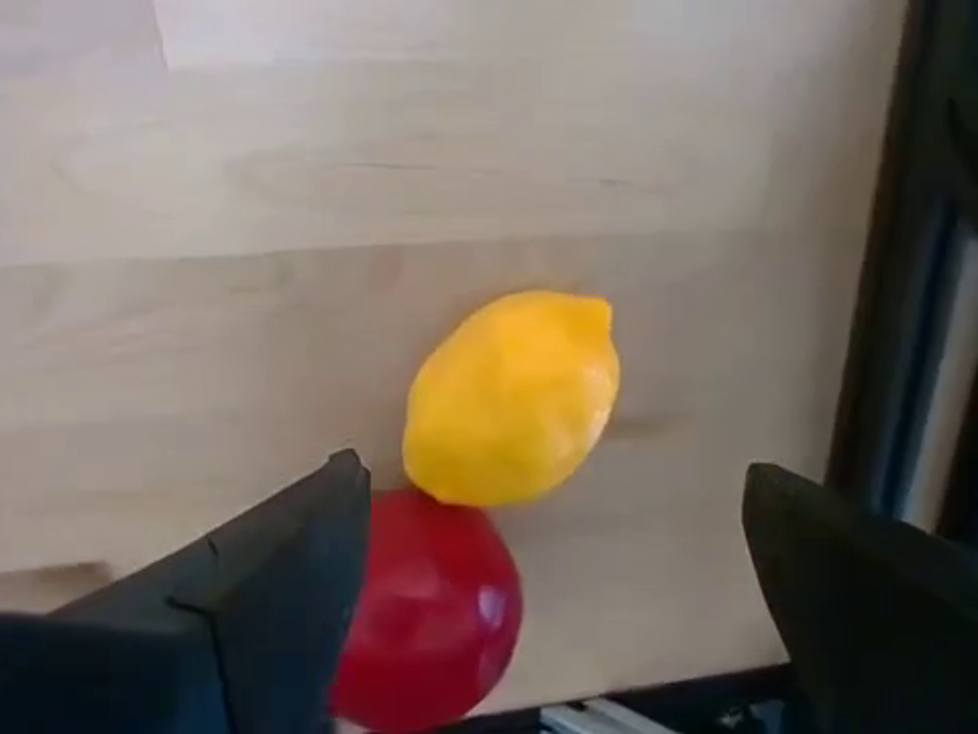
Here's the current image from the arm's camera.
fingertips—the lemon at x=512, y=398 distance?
around 0.059 m
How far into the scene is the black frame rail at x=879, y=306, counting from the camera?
around 0.212 m
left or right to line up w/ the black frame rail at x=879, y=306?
right
